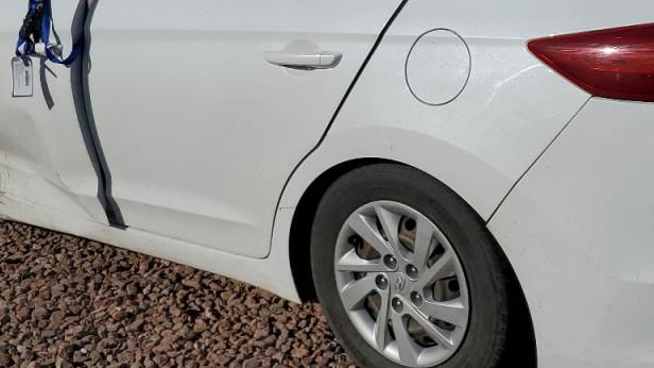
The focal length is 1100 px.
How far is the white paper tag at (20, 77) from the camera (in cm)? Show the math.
Edge pixels: (20, 57), (21, 98)
True size ≈ 14.6 cm
Size in pixels = sqrt((21 - 20)^2 + (98 - 57)^2) = 41 px
Distance = focal length * true size / size in pixels = 1100 * 14.6 / 41 = 391.7 cm
